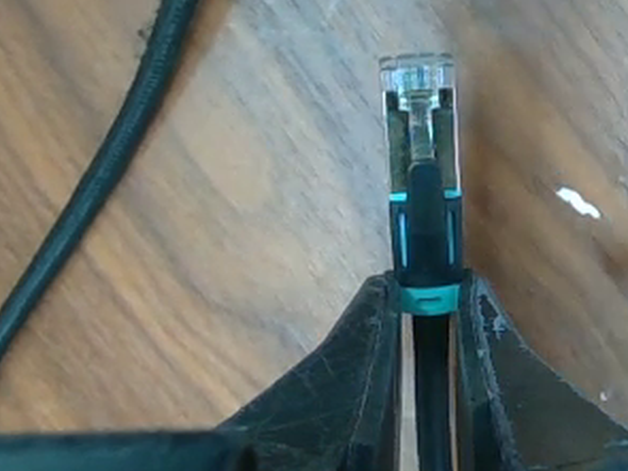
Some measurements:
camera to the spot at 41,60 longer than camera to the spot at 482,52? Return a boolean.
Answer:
true
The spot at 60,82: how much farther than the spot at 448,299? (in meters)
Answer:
0.049
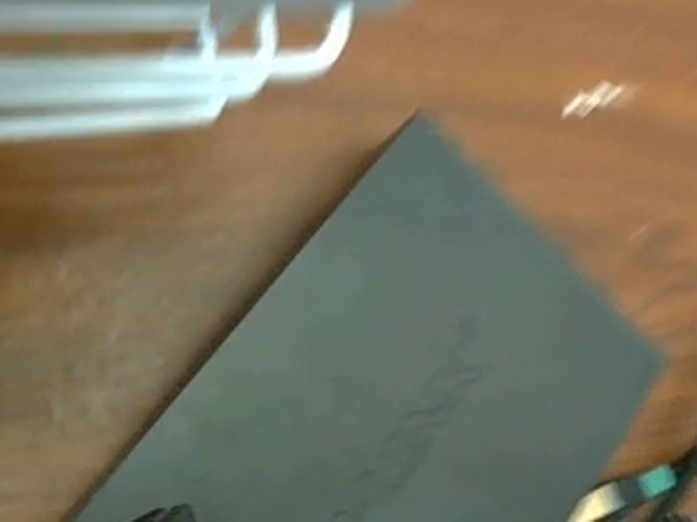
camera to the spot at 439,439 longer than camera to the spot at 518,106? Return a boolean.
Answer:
false
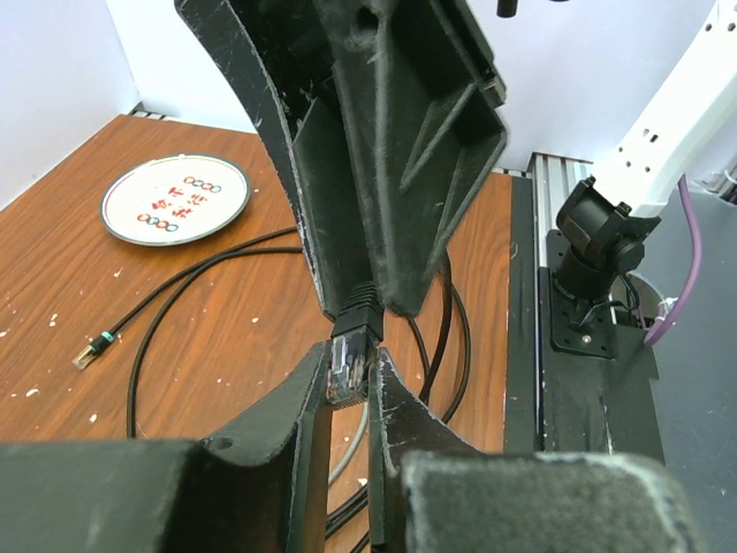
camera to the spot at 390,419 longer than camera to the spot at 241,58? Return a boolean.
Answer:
false
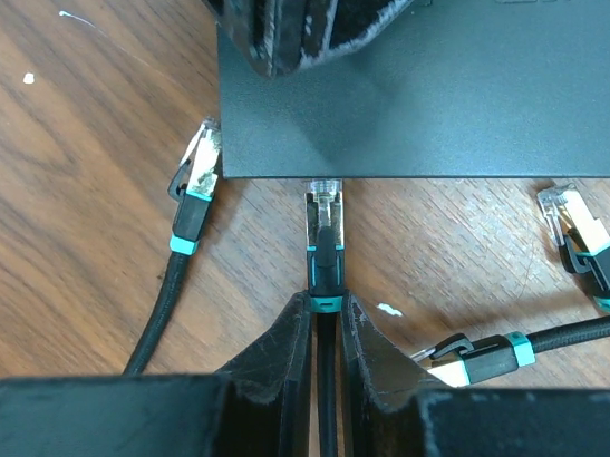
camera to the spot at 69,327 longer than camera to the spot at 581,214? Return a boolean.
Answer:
true
